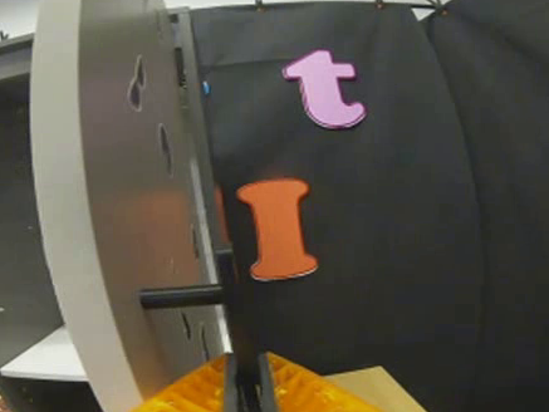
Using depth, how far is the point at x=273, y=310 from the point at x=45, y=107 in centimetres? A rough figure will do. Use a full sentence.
The point at x=45, y=107 lies at a distance from the point at x=273, y=310 of about 95 cm.
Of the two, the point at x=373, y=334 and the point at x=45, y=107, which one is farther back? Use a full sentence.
As for the point at x=373, y=334 and the point at x=45, y=107, the farther away is the point at x=373, y=334.
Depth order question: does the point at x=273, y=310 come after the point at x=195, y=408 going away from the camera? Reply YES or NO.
YES
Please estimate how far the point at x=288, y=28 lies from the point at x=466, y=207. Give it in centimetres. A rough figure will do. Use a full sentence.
A string stretched from the point at x=288, y=28 to the point at x=466, y=207 would measure 78 cm.
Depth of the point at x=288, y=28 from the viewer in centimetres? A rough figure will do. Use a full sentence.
The point at x=288, y=28 is at a depth of 107 cm.
